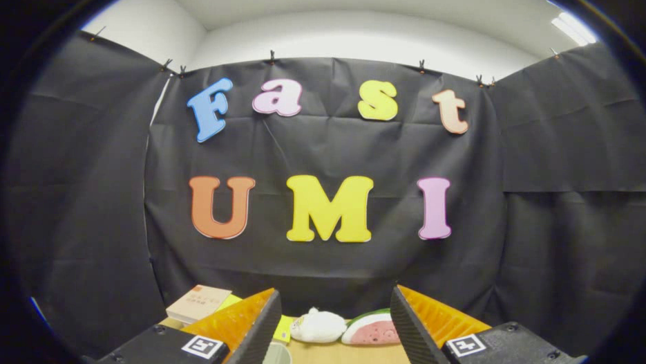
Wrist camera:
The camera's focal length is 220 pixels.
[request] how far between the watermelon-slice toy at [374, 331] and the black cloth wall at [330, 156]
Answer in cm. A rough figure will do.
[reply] They're about 72 cm apart.
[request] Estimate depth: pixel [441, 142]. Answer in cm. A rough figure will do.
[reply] It's 89 cm away.
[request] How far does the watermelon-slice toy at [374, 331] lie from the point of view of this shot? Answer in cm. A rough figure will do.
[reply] 51 cm or so.
